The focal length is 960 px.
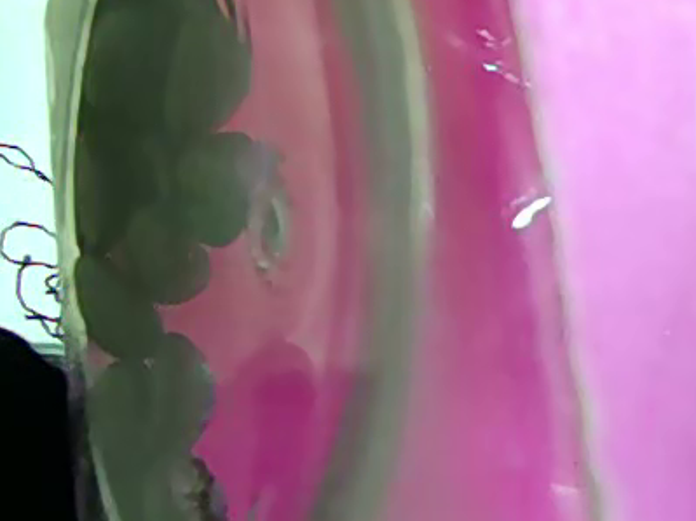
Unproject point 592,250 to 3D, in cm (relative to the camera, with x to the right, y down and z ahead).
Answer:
(1.5, -0.1, 5.7)

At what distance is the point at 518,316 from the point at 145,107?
39mm

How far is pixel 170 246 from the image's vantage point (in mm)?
79

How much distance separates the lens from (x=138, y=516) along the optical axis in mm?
82

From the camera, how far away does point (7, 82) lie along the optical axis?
0.705 meters

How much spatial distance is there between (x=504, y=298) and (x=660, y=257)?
0.010 m

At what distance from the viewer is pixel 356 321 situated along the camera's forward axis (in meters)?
0.064

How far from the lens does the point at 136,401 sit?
0.083 metres

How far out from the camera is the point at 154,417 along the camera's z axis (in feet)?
0.266

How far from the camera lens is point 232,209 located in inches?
2.87

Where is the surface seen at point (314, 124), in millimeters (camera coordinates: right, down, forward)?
(-2, -9, 66)

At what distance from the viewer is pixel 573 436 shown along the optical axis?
56 millimetres

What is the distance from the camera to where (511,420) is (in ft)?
0.187

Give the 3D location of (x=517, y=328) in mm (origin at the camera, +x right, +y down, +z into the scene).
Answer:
(10, 4, 57)
